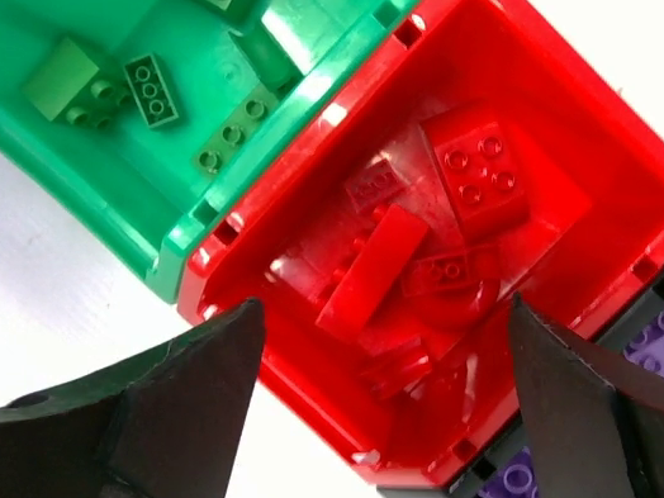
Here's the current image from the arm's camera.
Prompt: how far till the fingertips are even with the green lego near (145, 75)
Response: 12.9 centimeters

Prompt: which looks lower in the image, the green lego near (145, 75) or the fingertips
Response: the fingertips

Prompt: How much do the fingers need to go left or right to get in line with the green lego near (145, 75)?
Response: 11.6 centimeters to the left

